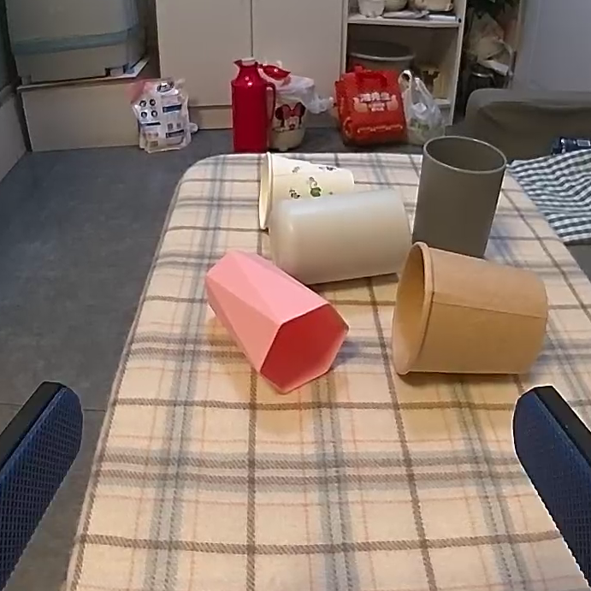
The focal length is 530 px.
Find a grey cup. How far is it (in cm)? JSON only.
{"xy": [459, 194], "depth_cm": 40.9}
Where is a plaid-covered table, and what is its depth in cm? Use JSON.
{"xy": [316, 552], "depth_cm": 24.5}
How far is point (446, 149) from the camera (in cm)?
45.3
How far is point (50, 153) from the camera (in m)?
1.92
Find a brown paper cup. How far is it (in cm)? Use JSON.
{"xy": [468, 311], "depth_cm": 31.1}
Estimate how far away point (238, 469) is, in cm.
28.9
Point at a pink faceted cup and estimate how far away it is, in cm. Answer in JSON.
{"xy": [274, 320], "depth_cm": 31.3}
